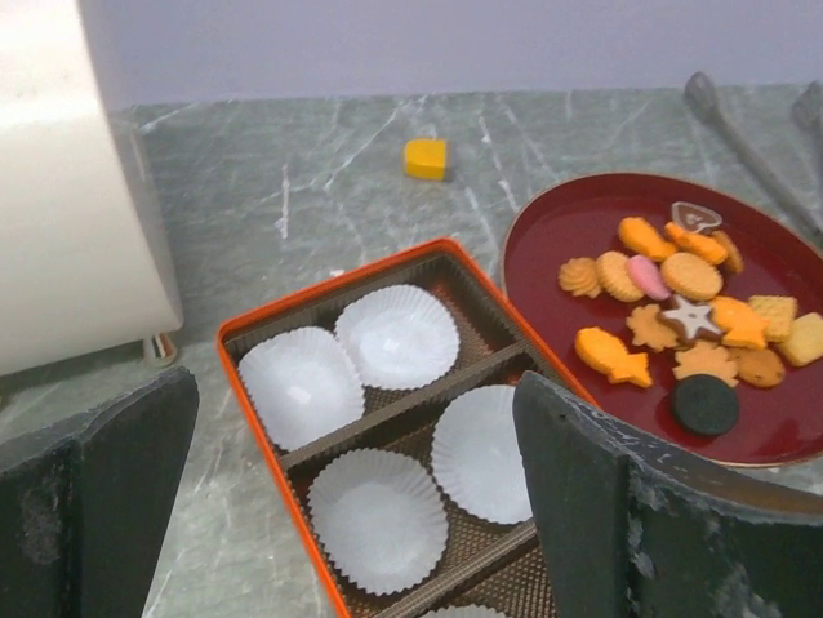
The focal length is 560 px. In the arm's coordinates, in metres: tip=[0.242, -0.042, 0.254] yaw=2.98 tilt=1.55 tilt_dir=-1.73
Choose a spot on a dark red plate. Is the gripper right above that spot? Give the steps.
Dark red plate: pixel (804, 417)
Spot straight below the gripper: (345, 574)
Gap right in the image ≈ 0.344 m
Gap up in the image ≈ 0.121 m
Image right, in the arm's axes = (cos(yaw), sin(yaw)) = (cos(2.98), sin(2.98)) = (-0.987, 0.161)
Image up, in the arm's axes = (-sin(yaw), cos(yaw)) = (-0.161, -0.987)
Move = gap right × image right + gap up × image up = 0.344 × (-0.987, 0.161) + 0.121 × (-0.161, -0.987) = (-0.359, -0.064) m
Goal = tip + move = (0.242, -0.042) + (-0.359, -0.064) = (-0.117, -0.106) m
Length of the move = √((-0.359)² + (-0.064)²) = 0.365 m
Lined up (within 0.02 m)? 0.365 ≥ 0.02, so no
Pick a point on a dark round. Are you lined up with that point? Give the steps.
Dark round: pixel (704, 399)
Spot straight below the gripper: (345, 574)
Gap right in the image ≈ 0.257 m
Gap up in the image ≈ 0.123 m
Image right, in the arm's axes = (cos(yaw), sin(yaw)) = (cos(2.98), sin(2.98)) = (-0.987, 0.161)
Image up, in the arm's axes = (-sin(yaw), cos(yaw)) = (-0.161, -0.987)
Move = gap right × image right + gap up × image up = 0.257 × (-0.987, 0.161) + 0.123 × (-0.161, -0.987) = (-0.273, -0.080) m
Goal = tip + move = (0.242, -0.042) + (-0.273, -0.080) = (-0.031, -0.122) m
Length of the move = √((-0.273)² + (-0.080)²) = 0.284 m
Lined up (within 0.02 m)? 0.284 ≥ 0.02, so no
